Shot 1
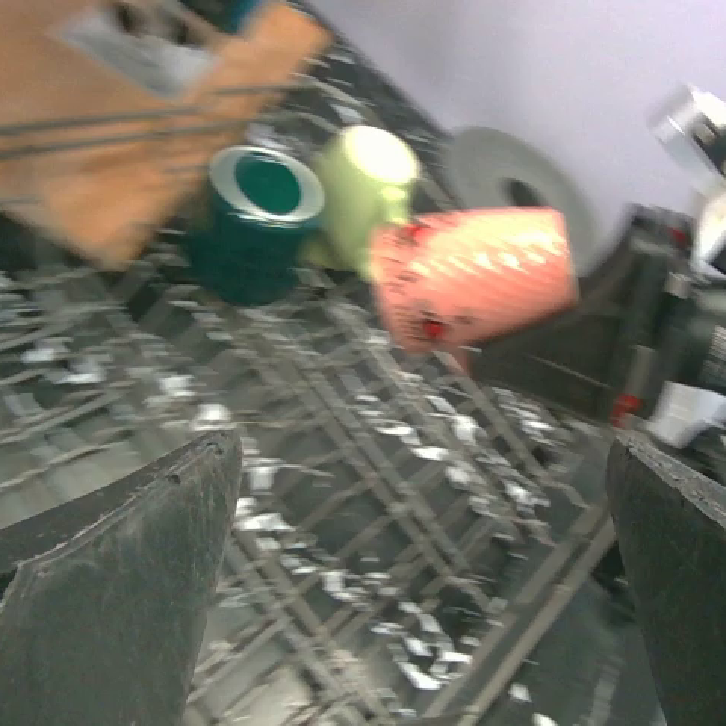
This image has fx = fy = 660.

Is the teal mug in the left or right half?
left
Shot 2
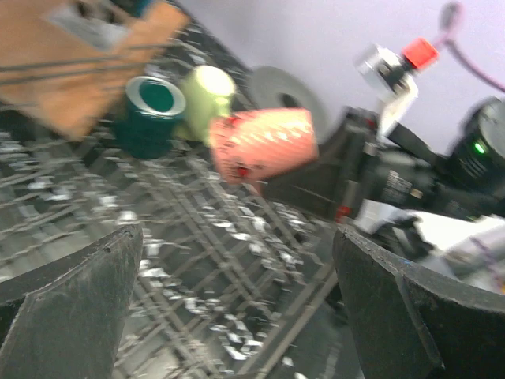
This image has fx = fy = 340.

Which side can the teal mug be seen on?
left
